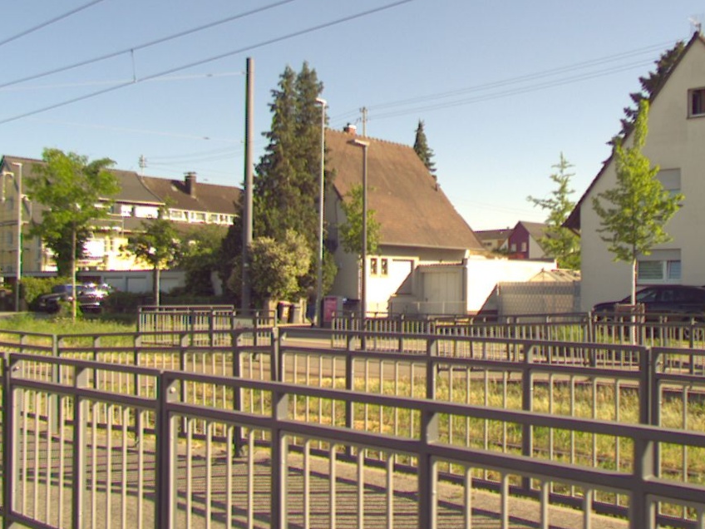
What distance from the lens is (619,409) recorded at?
9927mm

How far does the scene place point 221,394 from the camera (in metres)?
11.5

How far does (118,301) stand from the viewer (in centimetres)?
4310

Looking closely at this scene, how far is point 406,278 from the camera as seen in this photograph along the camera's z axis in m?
40.7

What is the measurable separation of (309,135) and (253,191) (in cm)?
377

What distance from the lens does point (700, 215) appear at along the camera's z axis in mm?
27203

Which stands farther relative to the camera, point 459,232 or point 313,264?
point 459,232

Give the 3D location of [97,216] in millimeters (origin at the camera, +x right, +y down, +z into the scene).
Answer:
(-7785, -1427, 25738)

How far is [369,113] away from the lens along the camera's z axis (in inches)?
1792

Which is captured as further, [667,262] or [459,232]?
[459,232]

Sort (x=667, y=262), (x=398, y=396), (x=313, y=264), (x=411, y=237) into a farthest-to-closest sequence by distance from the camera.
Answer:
1. (x=411, y=237)
2. (x=313, y=264)
3. (x=667, y=262)
4. (x=398, y=396)

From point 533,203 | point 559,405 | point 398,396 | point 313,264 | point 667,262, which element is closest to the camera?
point 559,405

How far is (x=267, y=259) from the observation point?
34.3 m

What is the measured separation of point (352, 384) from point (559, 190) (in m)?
47.0

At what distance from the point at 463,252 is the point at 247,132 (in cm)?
1356

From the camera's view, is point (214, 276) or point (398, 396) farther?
point (214, 276)

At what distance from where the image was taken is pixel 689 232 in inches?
1080

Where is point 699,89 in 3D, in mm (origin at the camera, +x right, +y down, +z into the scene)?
(11645, -5695, 27316)

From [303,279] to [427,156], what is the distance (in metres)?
30.9

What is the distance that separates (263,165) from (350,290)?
6.76m

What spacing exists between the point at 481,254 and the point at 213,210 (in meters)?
39.1

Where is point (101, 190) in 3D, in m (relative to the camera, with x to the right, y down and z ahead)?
(-7.60, -2.19, 25.57)

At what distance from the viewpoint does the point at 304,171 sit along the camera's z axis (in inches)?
1498
